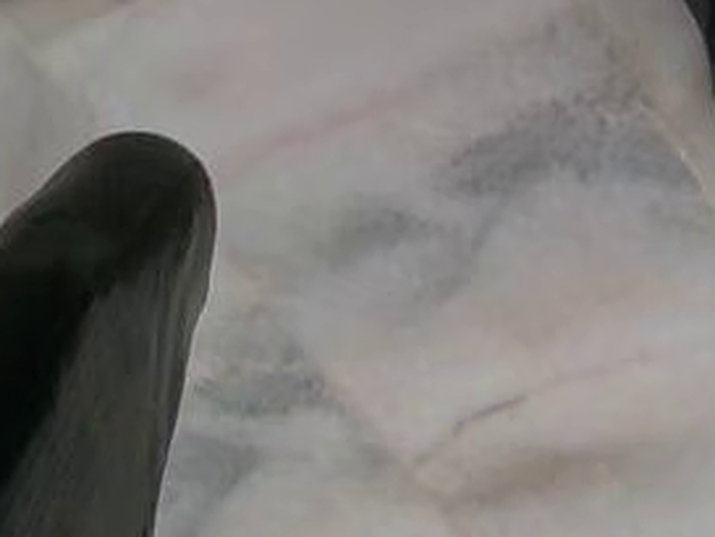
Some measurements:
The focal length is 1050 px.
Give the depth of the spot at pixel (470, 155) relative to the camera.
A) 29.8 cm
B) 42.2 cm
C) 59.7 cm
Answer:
C
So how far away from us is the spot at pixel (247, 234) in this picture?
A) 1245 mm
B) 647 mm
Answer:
B
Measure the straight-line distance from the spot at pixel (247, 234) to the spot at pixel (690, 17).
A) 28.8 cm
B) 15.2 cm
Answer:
A
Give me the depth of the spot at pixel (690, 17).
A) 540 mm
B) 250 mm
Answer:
A
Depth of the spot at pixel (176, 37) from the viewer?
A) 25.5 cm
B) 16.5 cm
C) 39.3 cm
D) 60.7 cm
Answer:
D
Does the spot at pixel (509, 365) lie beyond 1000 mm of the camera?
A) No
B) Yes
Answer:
A
